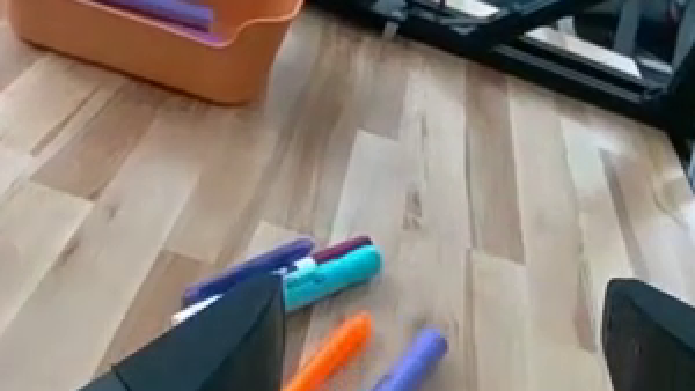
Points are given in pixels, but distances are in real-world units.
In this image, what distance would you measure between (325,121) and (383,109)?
0.065 metres

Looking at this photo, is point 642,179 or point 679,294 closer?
point 679,294

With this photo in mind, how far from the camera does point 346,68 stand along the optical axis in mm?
664

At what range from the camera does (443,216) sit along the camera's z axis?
52.6 centimetres

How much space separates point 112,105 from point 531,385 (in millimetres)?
321

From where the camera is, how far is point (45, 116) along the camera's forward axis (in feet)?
1.562

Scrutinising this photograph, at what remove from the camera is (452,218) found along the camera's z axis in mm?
526

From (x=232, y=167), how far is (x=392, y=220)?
0.111 metres

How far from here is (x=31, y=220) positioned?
1.320 feet

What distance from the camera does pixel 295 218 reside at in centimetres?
47.2

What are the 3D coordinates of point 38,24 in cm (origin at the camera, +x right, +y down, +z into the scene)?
(-20.7, -11.5, 51.4)

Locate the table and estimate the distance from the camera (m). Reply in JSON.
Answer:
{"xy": [524, 274], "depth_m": 0.499}

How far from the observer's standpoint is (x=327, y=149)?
549 millimetres

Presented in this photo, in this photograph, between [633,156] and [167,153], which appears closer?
[167,153]

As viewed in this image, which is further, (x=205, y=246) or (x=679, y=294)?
(x=679, y=294)

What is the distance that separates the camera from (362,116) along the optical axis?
23.75 inches

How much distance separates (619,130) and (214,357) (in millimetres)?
733

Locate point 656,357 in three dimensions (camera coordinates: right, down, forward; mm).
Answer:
(37, 20, 89)
